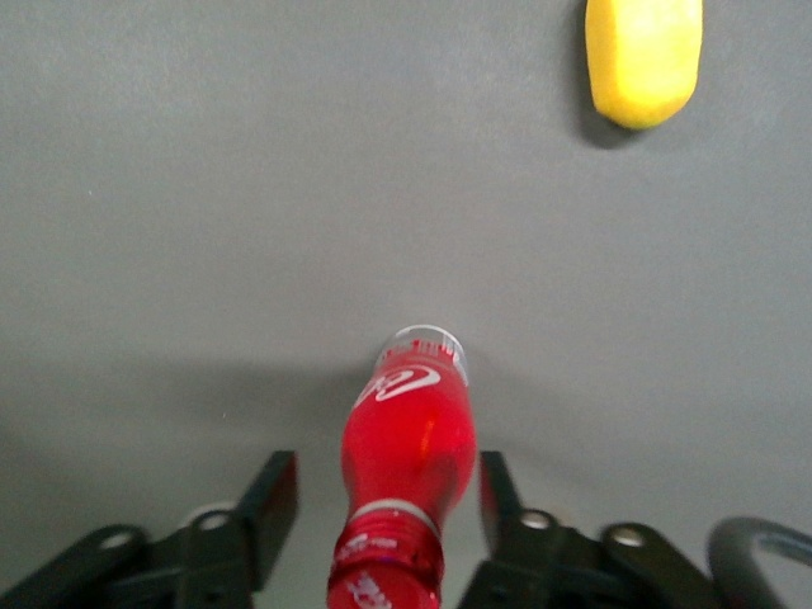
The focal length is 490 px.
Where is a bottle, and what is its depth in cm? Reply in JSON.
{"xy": [410, 438], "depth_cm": 15.4}
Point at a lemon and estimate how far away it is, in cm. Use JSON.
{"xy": [643, 43], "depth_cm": 21.7}
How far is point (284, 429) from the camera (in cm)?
30.5
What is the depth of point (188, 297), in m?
0.294
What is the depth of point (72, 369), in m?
0.306
